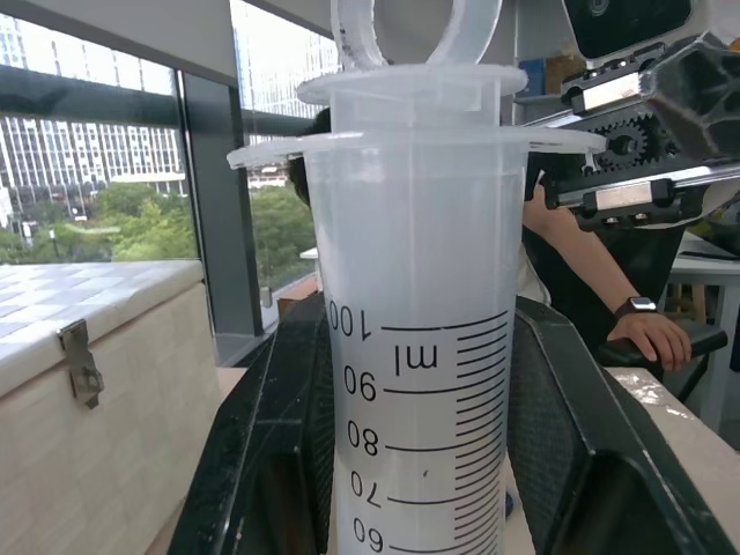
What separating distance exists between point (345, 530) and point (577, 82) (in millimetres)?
130

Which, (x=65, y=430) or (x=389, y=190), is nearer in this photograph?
(x=389, y=190)

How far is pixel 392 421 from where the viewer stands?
0.075m

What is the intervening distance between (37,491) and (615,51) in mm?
314

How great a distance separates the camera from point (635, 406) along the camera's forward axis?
61 millimetres

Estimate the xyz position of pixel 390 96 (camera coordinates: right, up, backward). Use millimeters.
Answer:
(3, 27, -67)

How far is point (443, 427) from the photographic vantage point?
0.074m

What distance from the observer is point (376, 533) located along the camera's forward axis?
0.083m

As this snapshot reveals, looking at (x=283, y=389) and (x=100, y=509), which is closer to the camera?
(x=283, y=389)

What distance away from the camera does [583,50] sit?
15.3 centimetres

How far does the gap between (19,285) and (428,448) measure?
336mm

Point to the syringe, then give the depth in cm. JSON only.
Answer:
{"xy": [421, 346], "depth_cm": 7.0}

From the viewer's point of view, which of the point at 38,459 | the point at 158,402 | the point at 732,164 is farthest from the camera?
the point at 158,402

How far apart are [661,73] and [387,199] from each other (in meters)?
0.072

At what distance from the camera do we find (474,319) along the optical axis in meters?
0.071

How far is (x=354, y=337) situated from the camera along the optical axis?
2.90 inches

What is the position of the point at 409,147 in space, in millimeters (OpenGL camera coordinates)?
(6, 18, -63)

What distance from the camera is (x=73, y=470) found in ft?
0.797
